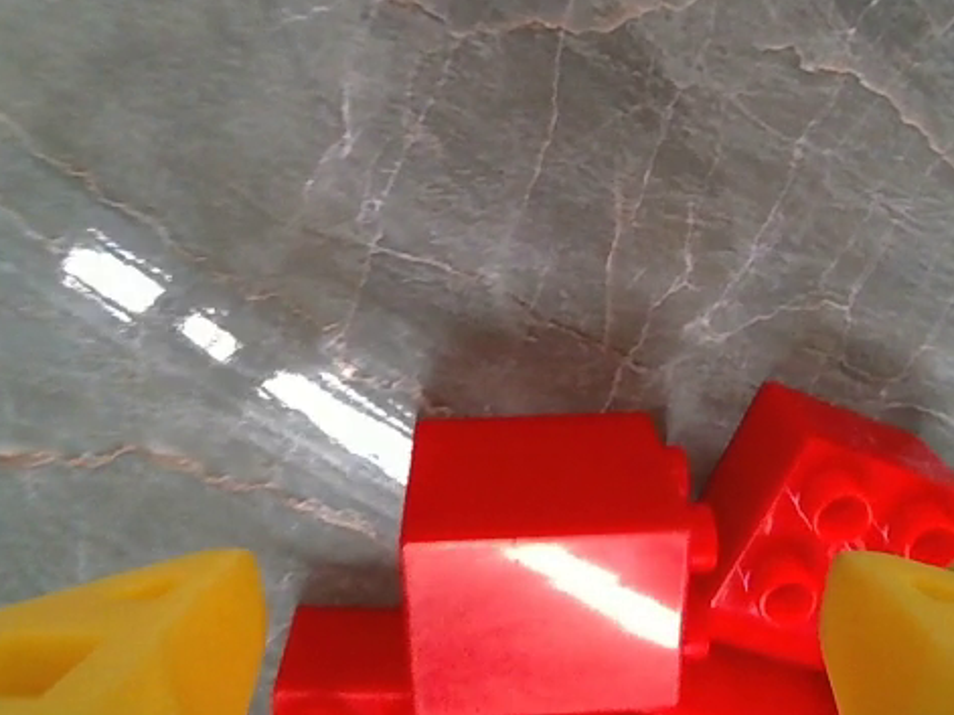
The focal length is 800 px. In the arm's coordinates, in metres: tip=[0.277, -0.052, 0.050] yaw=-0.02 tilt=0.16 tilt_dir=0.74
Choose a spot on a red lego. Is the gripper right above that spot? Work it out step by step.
Red lego: pixel (545, 566)
Where the gripper would land: (532, 536)
Offset right in the image: about 0.002 m
Offset up in the image: about -0.004 m
Image right, in the arm's axes = (cos(yaw), sin(yaw)) = (cos(-0.02), sin(-0.02)) = (1.000, -0.020)
Image up, in the arm's axes = (-sin(yaw), cos(yaw)) = (0.020, 1.000)
Move = offset right * image right + offset up * image up = 0.002 * (1.000, -0.020) + (-0.004) * (0.020, 1.000) = (0.002, -0.004) m
New position = tip + move = (0.277, -0.052) + (0.002, -0.004) = (0.279, -0.056) m
Distance to move = sqrt(0.002^2 + (-0.004)^2) = 0.004 m
Lined up (within 0.02 m)? 0.004 < 0.02, so yes
